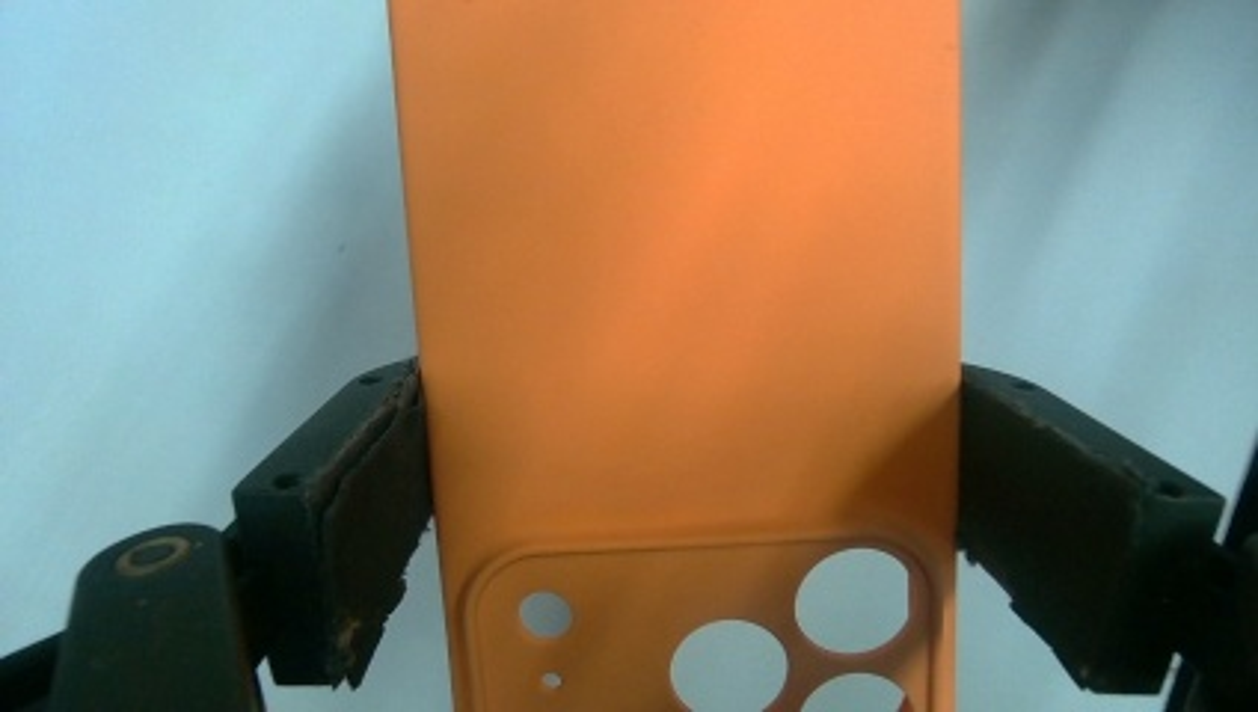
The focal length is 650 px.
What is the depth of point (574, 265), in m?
0.078
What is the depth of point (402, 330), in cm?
17.4
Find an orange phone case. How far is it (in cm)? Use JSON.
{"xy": [683, 155], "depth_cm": 7.7}
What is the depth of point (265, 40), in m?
0.180
